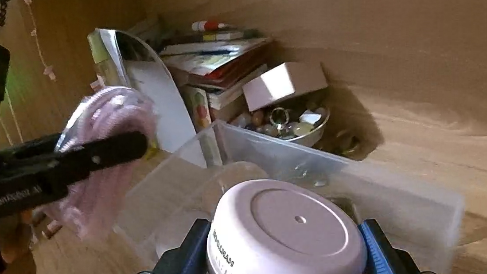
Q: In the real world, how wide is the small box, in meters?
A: about 0.037 m
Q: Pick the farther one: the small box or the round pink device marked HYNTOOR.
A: the small box
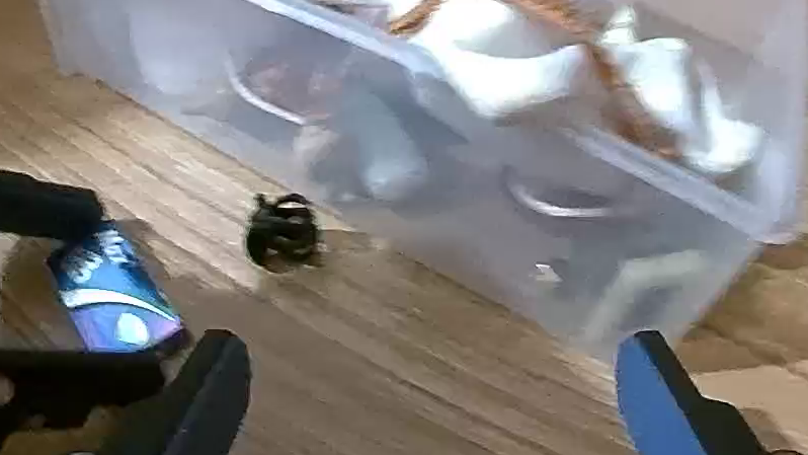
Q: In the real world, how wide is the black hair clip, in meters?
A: about 0.023 m
